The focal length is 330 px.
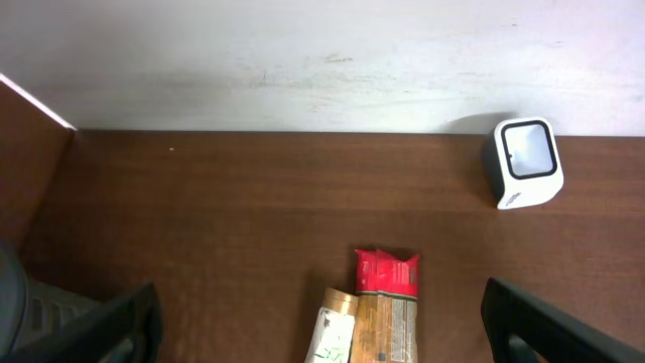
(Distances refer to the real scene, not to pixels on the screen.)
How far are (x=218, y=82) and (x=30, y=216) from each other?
40.3 centimetres

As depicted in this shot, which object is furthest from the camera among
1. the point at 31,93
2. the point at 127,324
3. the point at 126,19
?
the point at 31,93

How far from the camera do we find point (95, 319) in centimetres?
7.4

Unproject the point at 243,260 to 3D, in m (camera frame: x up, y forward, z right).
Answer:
(-0.122, 0.510, -0.125)

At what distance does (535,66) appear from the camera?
0.44 m

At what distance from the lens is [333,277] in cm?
49.3

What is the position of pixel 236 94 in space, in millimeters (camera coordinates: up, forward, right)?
(143, 532, -142)

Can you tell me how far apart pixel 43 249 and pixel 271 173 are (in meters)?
0.39

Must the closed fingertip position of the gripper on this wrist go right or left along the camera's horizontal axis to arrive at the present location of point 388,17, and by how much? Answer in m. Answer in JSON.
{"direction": "right", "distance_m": 0.079}

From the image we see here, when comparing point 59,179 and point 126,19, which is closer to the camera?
point 126,19

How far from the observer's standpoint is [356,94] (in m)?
0.52

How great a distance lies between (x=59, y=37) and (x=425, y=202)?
1.922ft

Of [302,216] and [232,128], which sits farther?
[232,128]

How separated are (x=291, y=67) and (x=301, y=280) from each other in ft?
1.04

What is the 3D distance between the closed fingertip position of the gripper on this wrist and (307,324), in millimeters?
408

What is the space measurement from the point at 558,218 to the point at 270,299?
47.0 centimetres

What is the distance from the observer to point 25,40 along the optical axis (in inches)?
17.75

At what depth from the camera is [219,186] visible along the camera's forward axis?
57.0 centimetres

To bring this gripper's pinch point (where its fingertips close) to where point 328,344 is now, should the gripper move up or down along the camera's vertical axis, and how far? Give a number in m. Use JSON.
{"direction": "down", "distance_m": 0.172}

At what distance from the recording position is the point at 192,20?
0.41 meters

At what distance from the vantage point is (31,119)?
570 millimetres

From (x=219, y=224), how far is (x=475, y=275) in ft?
1.34

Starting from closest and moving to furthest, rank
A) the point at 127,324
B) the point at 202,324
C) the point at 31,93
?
1. the point at 127,324
2. the point at 202,324
3. the point at 31,93

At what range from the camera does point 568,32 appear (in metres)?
0.39

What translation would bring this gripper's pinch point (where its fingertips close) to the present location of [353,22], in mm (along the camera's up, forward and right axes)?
(229, 303, 37)

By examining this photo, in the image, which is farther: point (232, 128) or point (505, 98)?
point (232, 128)

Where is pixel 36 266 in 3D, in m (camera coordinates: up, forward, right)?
(-0.136, 0.520, -0.461)
